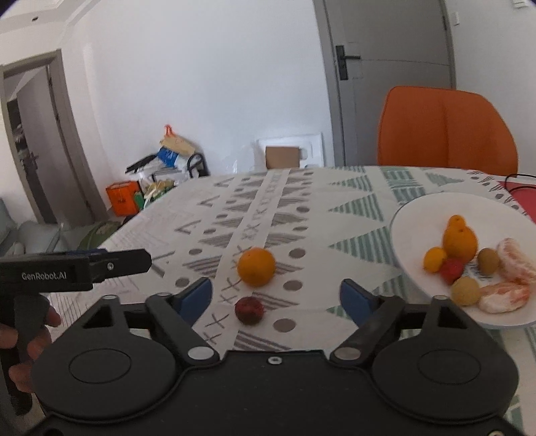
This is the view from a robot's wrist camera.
Regardless of apparent size in the photo, which is smaller, the small dark red fruit at pixel <248, 309> or the orange at pixel <255, 267>?
the small dark red fruit
To bring the small dark red fruit at pixel <248, 309> to the white plate at pixel <417, 226>, should the robot move it toward the left or the right side of the image?
right
Looking at the frame, which way is the small dark red fruit at pixel <248, 309> from the white plate at pixel <417, 226>, up or down?
down
What displacement of the white plate at pixel <417, 226>, in camera-frame left/right, up/down and forward/back, would make it coincide with the orange at pixel <255, 267>?
left: 6.8 inches, down: 1.5 inches, back: 0.3 inches
